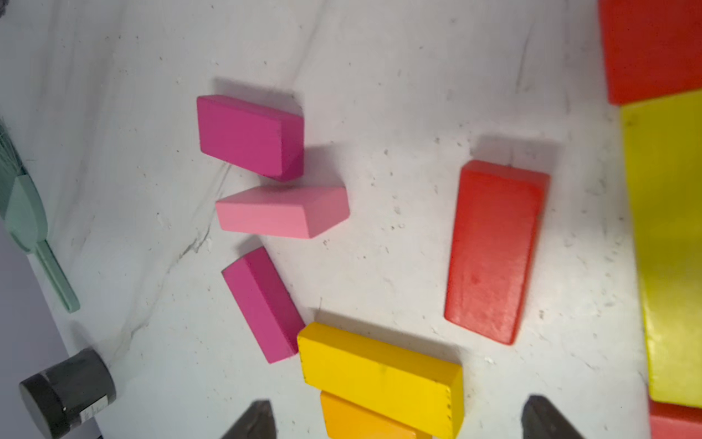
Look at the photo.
- From where this photo was taken, how far away is the long yellow bar at x=698, y=249? Use cm.
= 9.4
- Of the spot at x=380, y=42 and the spot at x=13, y=196, which has the smaller depth?
= spot at x=380, y=42
- Of the spot at x=265, y=305 and the spot at x=420, y=159, which sits deeper in the scene?
= spot at x=265, y=305
- What's the distance to the spot at x=396, y=146 from the camera position? Use cm.
= 15.7
- How far is the spot at x=293, y=198 from where the picture was taken? Use cm.
= 17.1
- Let me know the depth of the spot at x=370, y=316. Use cm.
= 19.5
